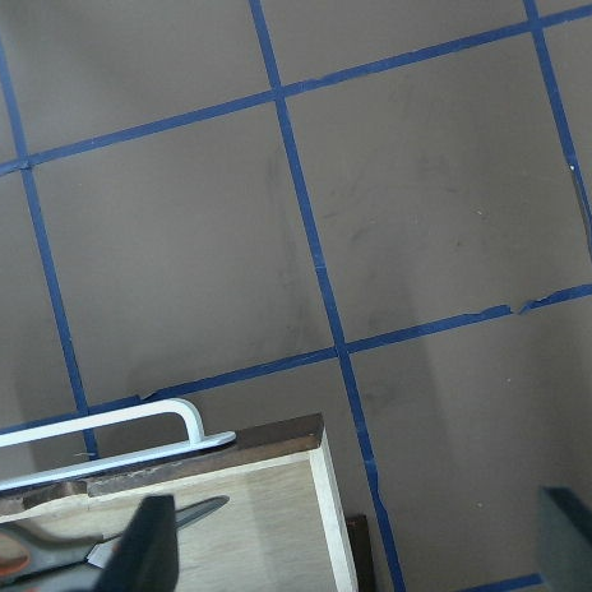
How far away is the handle at (174, 406) from the hand's fingertips?
approx 29.8 centimetres
